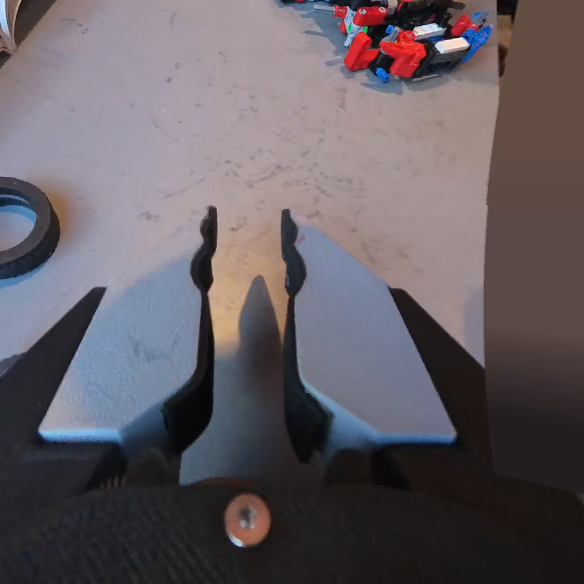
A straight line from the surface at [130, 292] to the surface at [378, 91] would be 23.2 centimeters long.
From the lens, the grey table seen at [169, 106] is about 20.1 centimeters away.
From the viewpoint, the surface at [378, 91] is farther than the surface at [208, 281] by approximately 14.1 centimeters.
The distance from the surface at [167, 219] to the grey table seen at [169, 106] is 7.3 centimeters.
